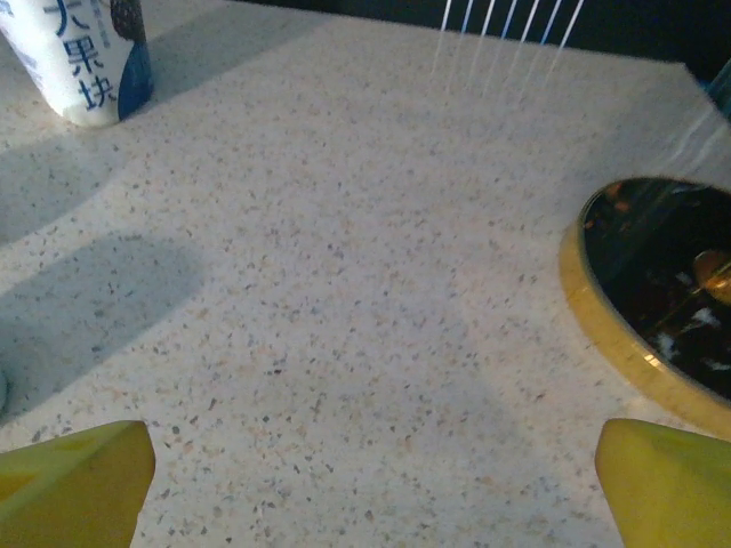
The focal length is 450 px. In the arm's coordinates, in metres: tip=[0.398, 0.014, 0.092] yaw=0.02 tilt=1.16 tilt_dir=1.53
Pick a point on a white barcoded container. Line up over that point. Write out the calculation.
White barcoded container: at (82, 48)
Spot straight below the gripper: (344, 524)
Error right in the picture ≈ -0.146 m
Error up in the picture ≈ 0.206 m
Picture right, in the arm's axes = (cos(yaw), sin(yaw)) = (cos(0.02), sin(0.02)) = (1.000, 0.020)
Picture up, in the arm's axes = (-sin(yaw), cos(yaw)) = (-0.020, 1.000)
Move = error right · picture right + error up · picture up = -0.146 · (1.000, 0.020) + 0.206 · (-0.020, 1.000) = (-0.150, 0.203) m
Goal = tip + move = (0.398, 0.014) + (-0.150, 0.203) = (0.248, 0.217) m
Distance to move = √((-0.150)² + 0.203²) = 0.252 m
Lined up before the move (within 0.02 m)? 0.252 ≥ 0.02, so no
